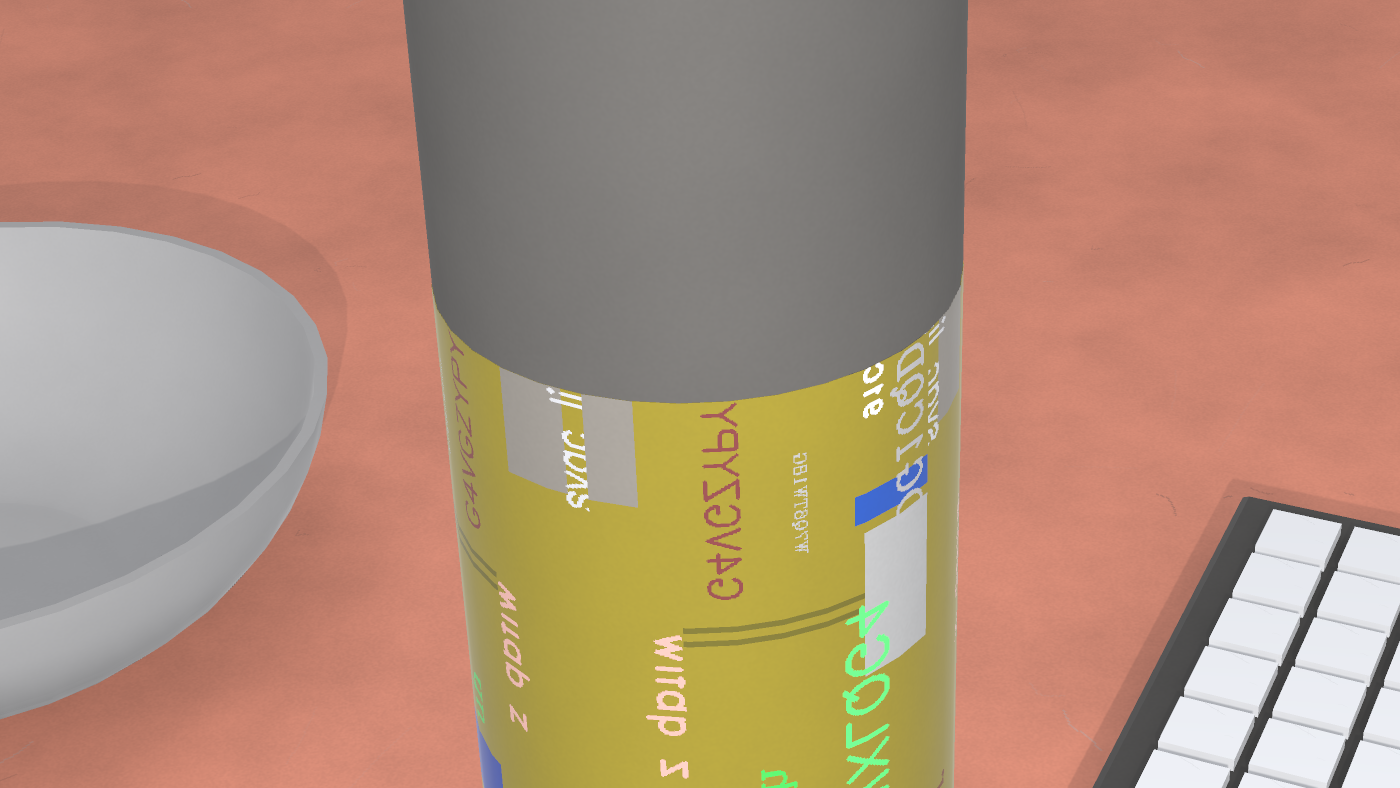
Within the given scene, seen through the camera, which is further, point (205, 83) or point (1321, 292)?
point (205, 83)

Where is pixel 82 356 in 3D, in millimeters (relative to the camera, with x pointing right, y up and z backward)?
(-159, 10, -676)

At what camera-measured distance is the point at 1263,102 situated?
836 mm

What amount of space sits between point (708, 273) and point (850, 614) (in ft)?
0.23

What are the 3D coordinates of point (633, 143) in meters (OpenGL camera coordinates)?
(-0.010, 0.036, -0.376)

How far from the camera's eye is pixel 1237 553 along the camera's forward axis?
23.70 inches

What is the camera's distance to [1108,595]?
613 millimetres

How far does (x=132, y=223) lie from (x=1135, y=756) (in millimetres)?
384

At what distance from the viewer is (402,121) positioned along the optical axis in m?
0.85

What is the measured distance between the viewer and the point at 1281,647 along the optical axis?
566 millimetres

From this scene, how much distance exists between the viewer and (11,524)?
2.127ft

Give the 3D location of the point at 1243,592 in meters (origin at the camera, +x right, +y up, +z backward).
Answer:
(0.121, -0.044, -0.584)

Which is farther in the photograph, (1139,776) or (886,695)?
(1139,776)

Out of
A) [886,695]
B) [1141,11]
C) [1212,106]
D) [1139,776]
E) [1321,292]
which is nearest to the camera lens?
[886,695]

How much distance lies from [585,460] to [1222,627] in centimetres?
21.6

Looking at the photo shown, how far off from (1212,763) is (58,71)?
1.683ft

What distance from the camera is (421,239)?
777 millimetres

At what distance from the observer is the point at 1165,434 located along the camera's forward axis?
2.204ft

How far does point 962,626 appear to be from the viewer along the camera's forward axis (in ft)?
1.99

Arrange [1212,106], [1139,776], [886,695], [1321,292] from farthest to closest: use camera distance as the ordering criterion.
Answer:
[1212,106]
[1321,292]
[1139,776]
[886,695]

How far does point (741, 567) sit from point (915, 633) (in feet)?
0.14

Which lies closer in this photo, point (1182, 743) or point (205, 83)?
point (1182, 743)

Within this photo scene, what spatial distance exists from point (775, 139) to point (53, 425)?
1.137ft
